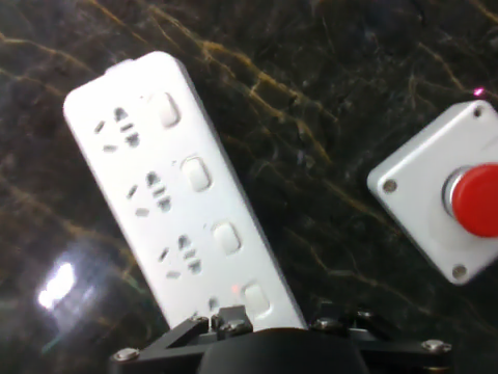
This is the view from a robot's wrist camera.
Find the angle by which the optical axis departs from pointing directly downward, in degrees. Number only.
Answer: 7
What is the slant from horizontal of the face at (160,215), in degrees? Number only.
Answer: 1
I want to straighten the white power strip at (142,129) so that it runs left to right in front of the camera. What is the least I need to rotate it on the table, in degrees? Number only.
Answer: 65
